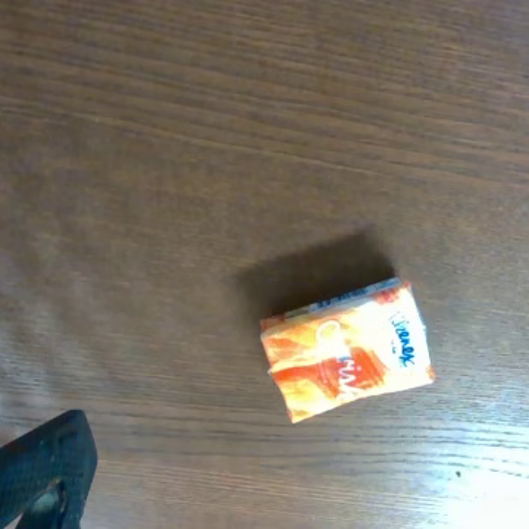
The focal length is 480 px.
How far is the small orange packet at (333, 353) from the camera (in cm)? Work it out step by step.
Real size ≈ 7.6 cm
Edge pixels: (269, 372), (423, 327)
Apparent size = √((423 - 269)² + (372 - 327)²) = 160 px
Depth = focal length · real size / apparent size = 480 · 7.6 / 160 = 22.8 cm
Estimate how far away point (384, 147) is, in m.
0.24
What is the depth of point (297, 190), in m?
0.24
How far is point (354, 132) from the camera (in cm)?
23.6
